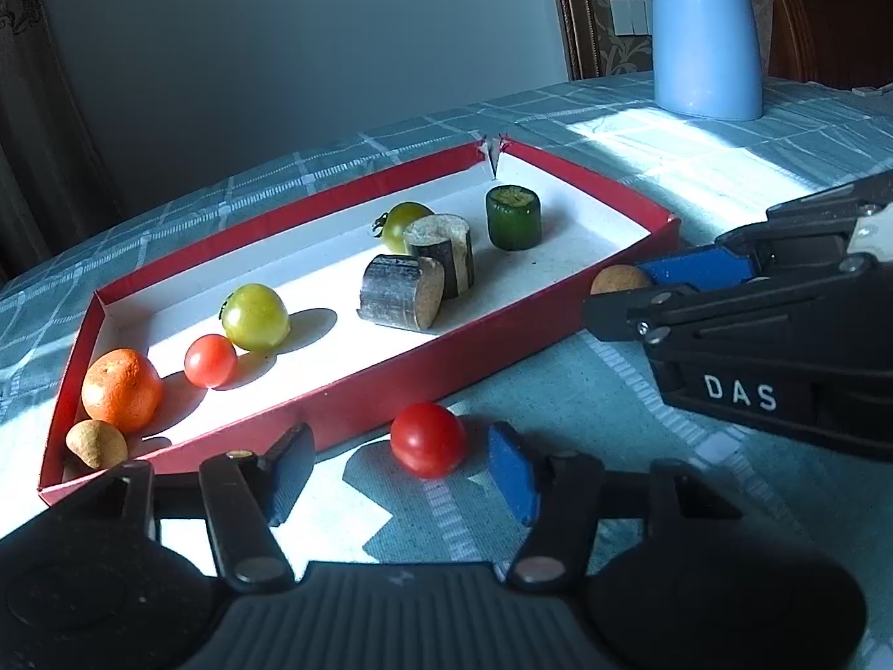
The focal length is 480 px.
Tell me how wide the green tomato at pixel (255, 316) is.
0.033 meters.
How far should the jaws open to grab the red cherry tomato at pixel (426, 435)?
0.027 meters.
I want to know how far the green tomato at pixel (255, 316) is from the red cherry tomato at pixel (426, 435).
0.113 meters.
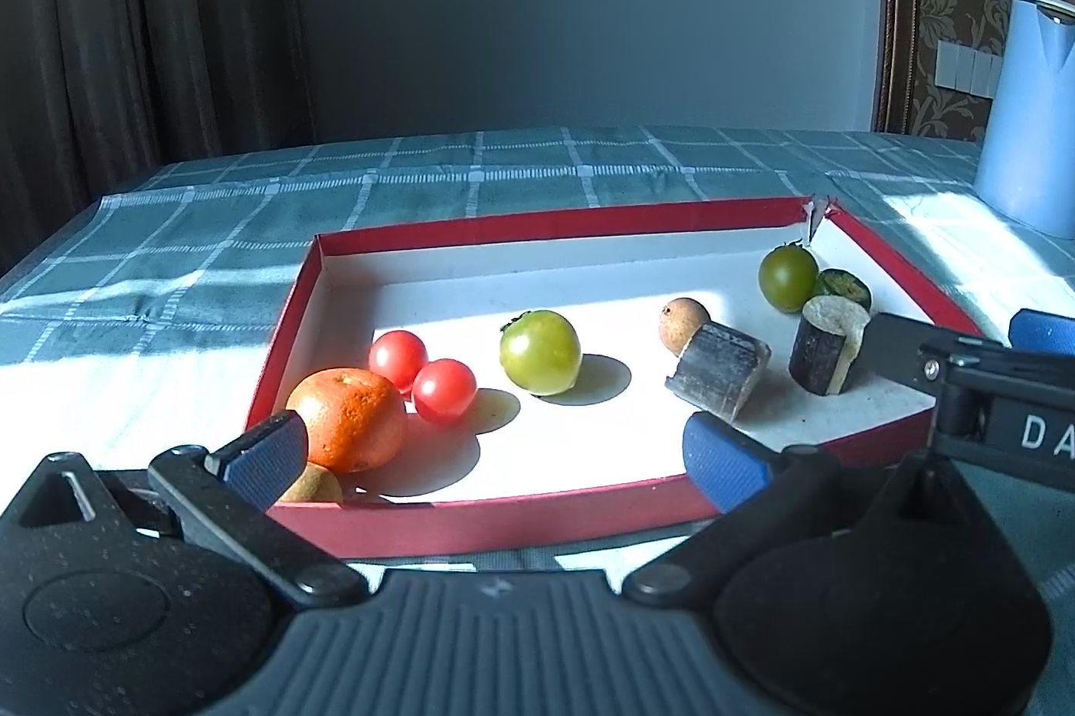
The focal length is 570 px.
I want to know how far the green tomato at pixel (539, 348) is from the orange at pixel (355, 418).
0.079 meters.
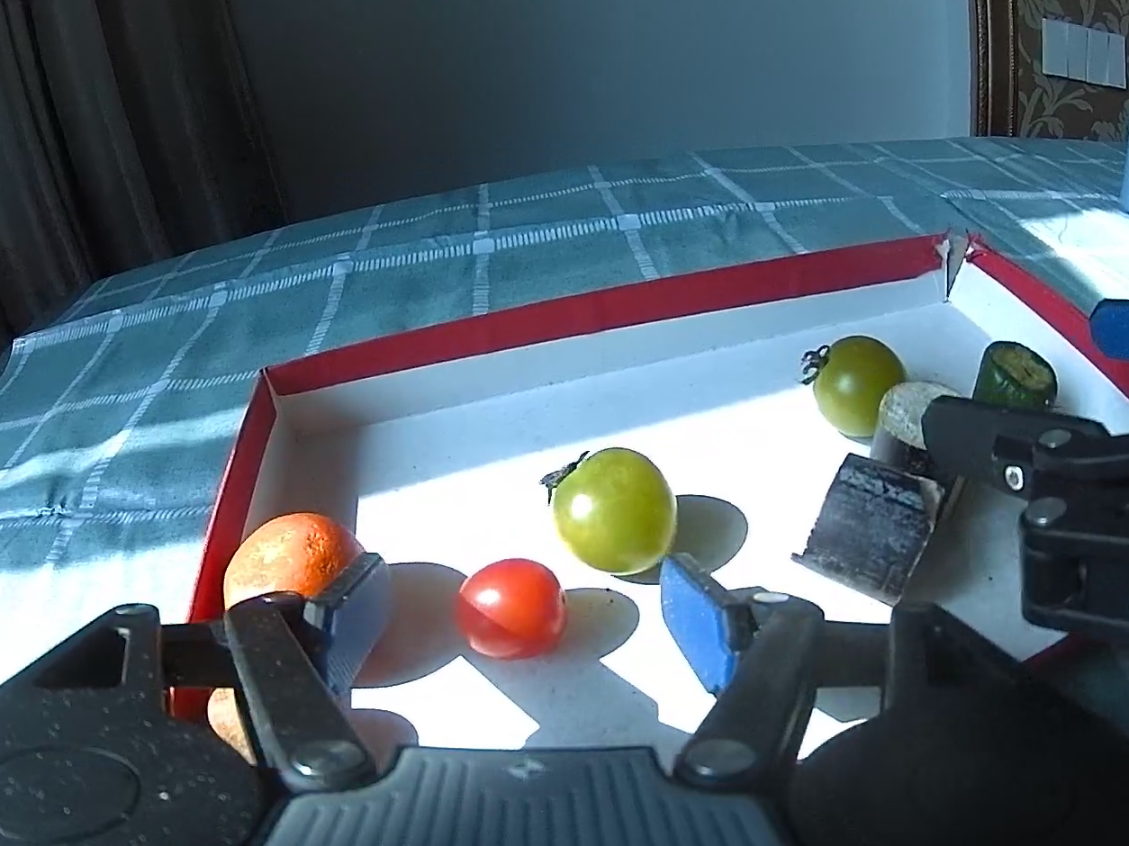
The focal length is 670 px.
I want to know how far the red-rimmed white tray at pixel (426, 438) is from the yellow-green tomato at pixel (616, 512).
0.102 meters.
